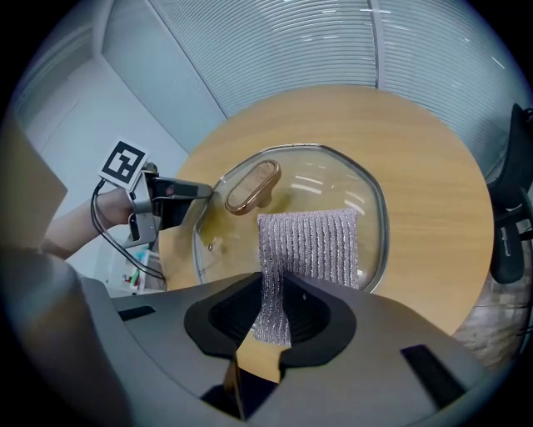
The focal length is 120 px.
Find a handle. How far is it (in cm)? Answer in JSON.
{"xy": [252, 186], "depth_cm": 12.8}
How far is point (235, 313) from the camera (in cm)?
6.6
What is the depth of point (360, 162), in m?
0.176
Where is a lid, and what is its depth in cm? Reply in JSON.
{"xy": [251, 221], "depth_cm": 19.9}
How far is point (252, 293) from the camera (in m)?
0.088
